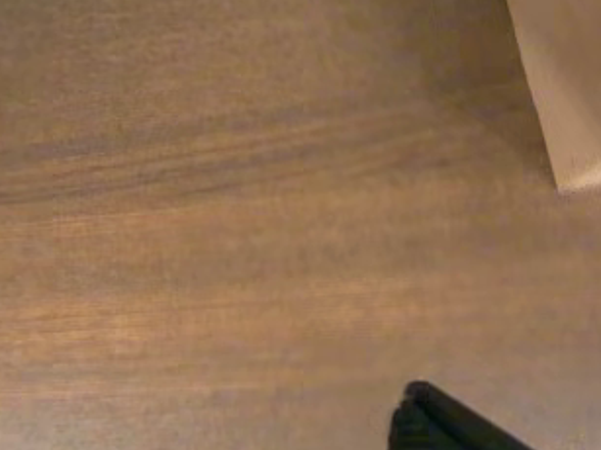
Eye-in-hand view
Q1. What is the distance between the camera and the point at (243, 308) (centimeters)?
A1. 32.6 centimeters

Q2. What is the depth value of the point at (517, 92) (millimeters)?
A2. 350 millimeters

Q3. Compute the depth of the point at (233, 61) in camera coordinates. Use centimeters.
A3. 35.3 centimeters

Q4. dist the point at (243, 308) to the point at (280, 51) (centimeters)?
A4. 14.3 centimeters

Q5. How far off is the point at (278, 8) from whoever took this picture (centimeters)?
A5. 36.0 centimeters

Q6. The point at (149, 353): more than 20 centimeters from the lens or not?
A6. Yes

